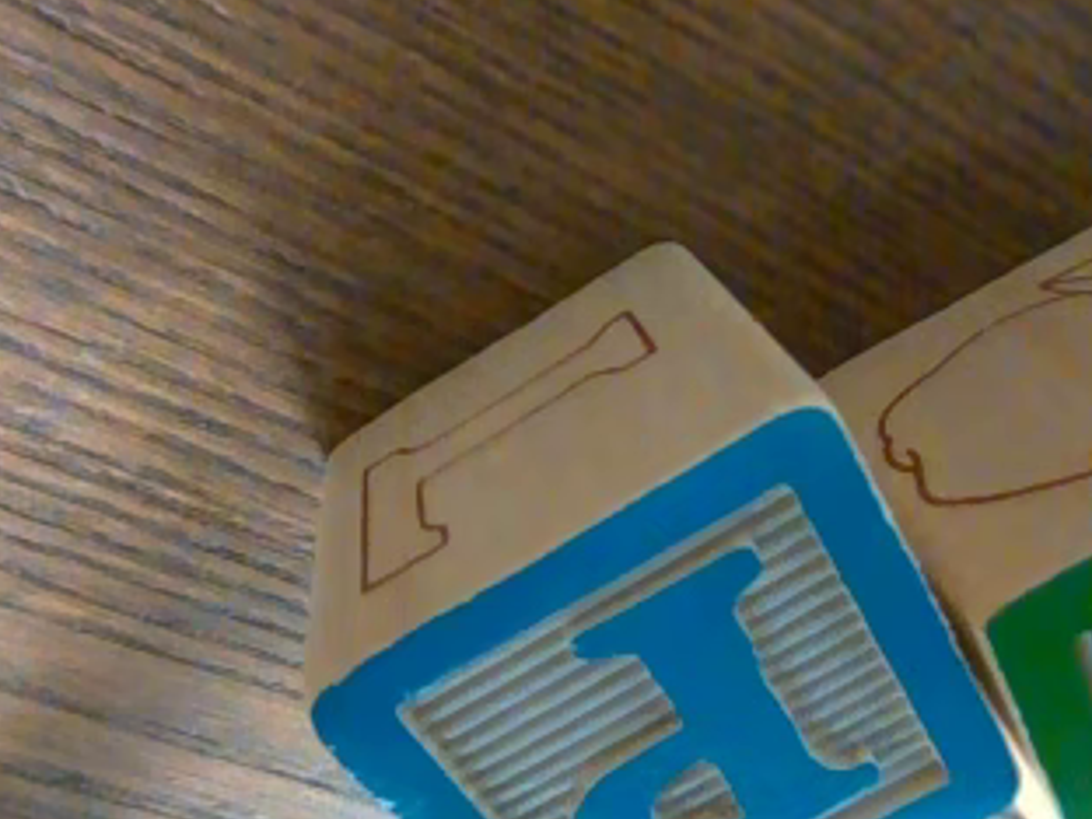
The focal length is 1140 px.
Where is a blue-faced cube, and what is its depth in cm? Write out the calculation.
Pixel: (649, 698)
Opposite edges: (360, 779), (881, 499)
Span in pixels = √((881 − 360)² + (779 − 499)²) = 591 px
True span ≈ 3.0 cm
Distance = focal length × true span ÷ span in pixels = 1140 × 3.0 ÷ 591 = 5.8 cm
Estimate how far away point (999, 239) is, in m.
0.082
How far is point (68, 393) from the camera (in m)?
0.079
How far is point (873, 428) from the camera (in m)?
0.075
